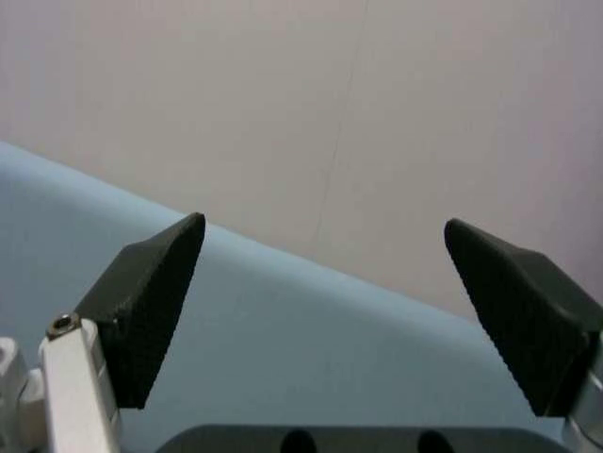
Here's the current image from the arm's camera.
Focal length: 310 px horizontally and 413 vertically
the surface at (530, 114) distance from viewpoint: 72 centimetres
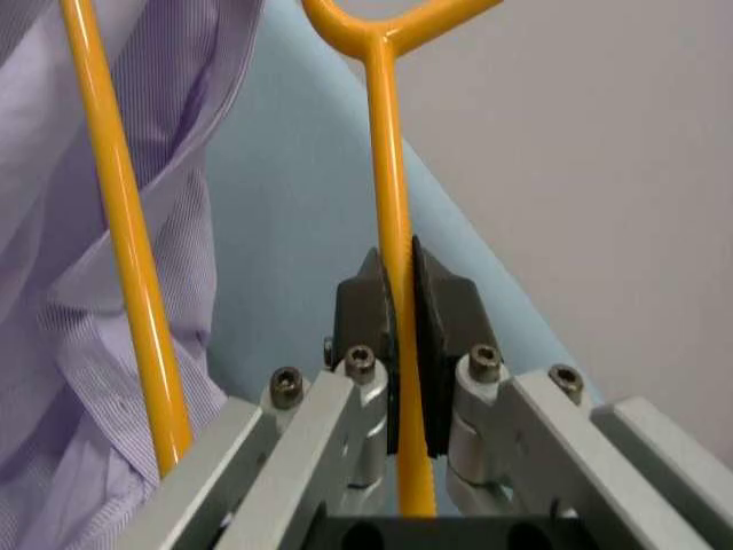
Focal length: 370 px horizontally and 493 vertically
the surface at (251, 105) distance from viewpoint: 56 centimetres
